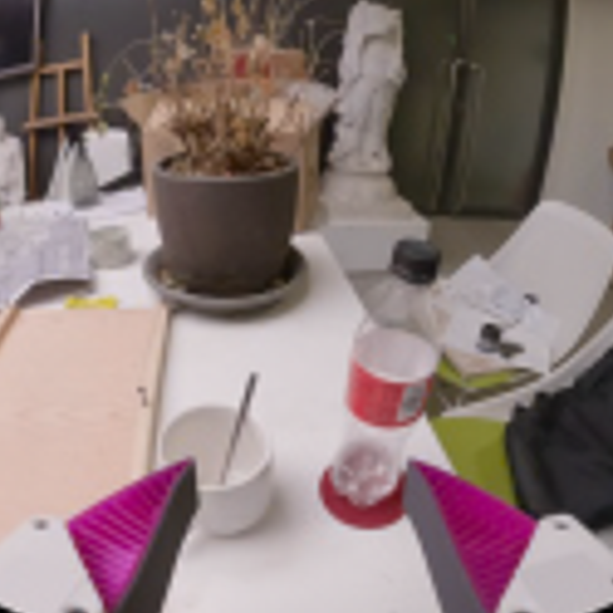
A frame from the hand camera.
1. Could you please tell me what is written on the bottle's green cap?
The cap of the bottle near the gripper is actually black, not green, and no writing can be made out on it.
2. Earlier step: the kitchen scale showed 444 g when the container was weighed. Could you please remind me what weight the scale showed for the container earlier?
The scale showed 444 g for the container.
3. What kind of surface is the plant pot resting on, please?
A white tabletop, on a saucer.
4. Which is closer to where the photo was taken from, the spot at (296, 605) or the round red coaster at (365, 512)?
the spot at (296, 605)
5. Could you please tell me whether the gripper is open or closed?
It is open.
